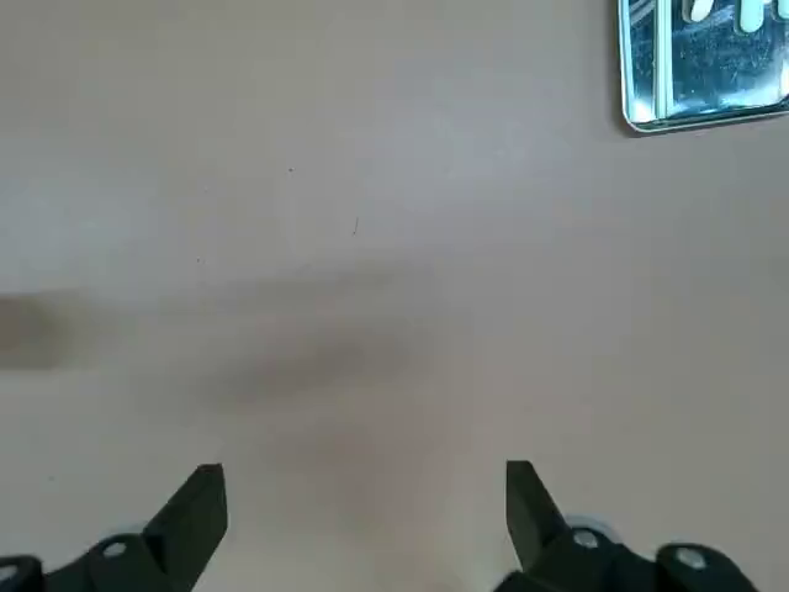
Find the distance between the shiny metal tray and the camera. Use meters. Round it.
About 0.51 m
